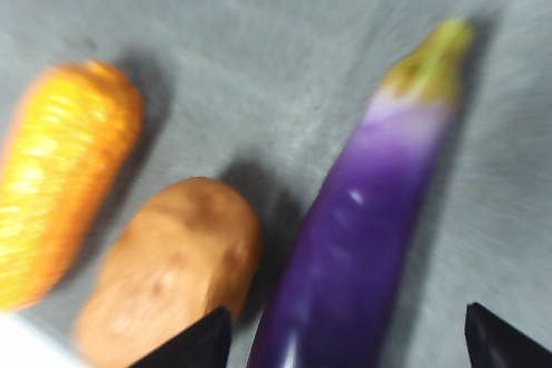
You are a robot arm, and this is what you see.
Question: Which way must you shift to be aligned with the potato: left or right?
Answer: left

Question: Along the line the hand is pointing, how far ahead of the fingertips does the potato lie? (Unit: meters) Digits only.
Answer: 0.07

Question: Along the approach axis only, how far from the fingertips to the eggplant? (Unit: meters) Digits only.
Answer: 0.05

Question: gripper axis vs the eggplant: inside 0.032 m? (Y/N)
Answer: Y

